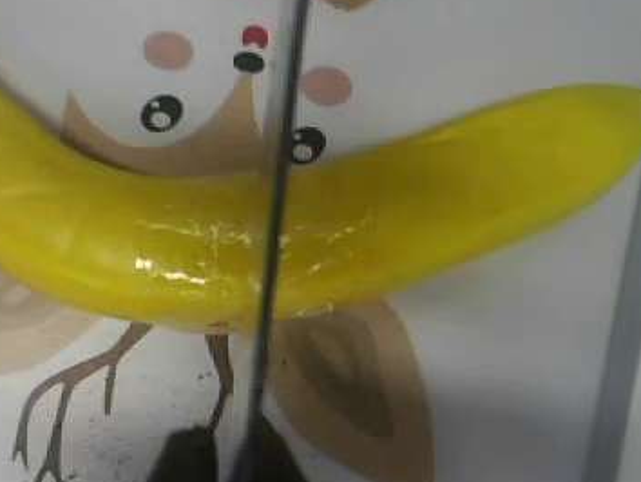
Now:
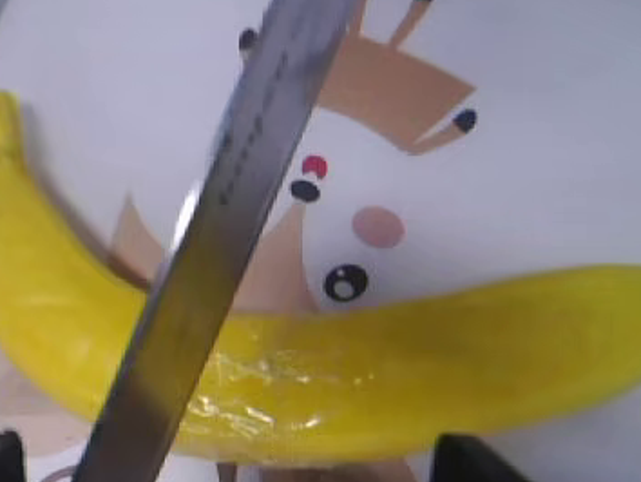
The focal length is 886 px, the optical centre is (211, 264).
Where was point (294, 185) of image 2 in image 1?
[237, 58]
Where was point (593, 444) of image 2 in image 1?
[551, 259]
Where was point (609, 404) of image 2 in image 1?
[560, 221]
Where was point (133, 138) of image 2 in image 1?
[65, 30]
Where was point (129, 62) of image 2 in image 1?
out of view
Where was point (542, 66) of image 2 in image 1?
out of view
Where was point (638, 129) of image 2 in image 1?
out of view
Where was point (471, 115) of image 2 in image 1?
out of view
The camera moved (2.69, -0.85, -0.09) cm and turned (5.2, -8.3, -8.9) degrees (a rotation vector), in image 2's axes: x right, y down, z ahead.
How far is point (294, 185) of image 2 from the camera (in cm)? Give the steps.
In image 1: (237, 58)
Lens distortion: small
Corrected for the turn = (237, 58) rotated by (-5.2, 8.3, 8.9) degrees = (391, 155)
Shift in x = 391 - 294 = 97 px
Pixels from centre = 391 - 211 = 180 px
Depth = (focal length * move right - pixels from centre * move ahead) / shift = (886 * 2.69 - 180 * (-0.09)) / 97 = (2383.34 - (-16.2)) / 97 = 2399.54 / 97 = 24.7 cm
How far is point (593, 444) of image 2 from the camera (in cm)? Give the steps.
In image 1: (551, 259)
Lens distortion: small
Corrected for the turn = (551, 259) rotated by (-5.2, 8.3, 8.9) degrees = (700, 409)
Shift in x = 700 - 593 = 107 px
Pixels from centre = 700 - 211 = 489 px
Depth = (focal length * move right - pixels from centre * move ahead) / shift = (886 * 2.69 - 489 * (-0.09)) / 107 = (2383.34 - (-44.01)) / 107 = 2427.35 / 107 = 22.7 cm
